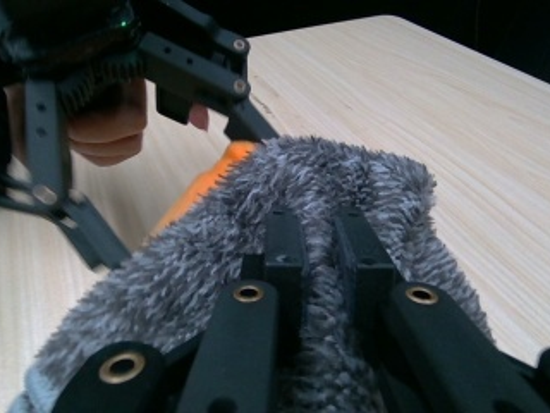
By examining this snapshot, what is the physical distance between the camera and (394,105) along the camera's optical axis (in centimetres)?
40.3

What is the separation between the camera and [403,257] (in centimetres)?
9.8

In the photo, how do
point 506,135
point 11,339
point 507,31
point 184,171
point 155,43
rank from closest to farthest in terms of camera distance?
1. point 155,43
2. point 11,339
3. point 184,171
4. point 506,135
5. point 507,31

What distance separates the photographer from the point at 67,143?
144 millimetres

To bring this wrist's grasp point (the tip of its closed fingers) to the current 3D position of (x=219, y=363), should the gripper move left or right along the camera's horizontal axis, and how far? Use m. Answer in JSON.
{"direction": "left", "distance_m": 0.017}

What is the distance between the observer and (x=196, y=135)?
0.358 m

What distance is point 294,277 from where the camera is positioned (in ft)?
0.239

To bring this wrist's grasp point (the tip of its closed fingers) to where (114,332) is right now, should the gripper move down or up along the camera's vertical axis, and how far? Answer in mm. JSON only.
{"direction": "down", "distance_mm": 21}

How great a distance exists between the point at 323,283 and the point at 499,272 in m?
0.213

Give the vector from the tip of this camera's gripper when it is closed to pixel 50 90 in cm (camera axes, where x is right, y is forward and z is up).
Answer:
(-9.2, 2.5, 4.9)

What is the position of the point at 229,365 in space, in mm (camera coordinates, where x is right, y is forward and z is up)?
(-7, 53, -23)

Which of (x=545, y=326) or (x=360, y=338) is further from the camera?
(x=545, y=326)

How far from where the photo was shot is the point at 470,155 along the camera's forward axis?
0.340m

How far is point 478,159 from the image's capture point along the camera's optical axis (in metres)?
0.337

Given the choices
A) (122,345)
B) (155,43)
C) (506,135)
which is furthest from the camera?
(506,135)

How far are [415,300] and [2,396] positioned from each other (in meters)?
0.216

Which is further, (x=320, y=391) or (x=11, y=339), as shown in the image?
(x=11, y=339)

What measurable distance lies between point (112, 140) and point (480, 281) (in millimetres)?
236

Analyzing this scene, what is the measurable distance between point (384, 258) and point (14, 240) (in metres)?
0.276

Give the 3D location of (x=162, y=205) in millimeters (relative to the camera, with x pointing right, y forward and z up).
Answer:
(-86, 287, 1)

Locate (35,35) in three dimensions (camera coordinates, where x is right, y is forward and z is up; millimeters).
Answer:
(-91, 141, 65)

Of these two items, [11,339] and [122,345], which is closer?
[122,345]

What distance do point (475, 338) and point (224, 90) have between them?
0.450ft

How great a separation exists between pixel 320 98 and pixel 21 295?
1.075 ft

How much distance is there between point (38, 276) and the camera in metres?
0.239

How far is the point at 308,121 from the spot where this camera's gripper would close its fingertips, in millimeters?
282

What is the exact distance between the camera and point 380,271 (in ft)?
0.235
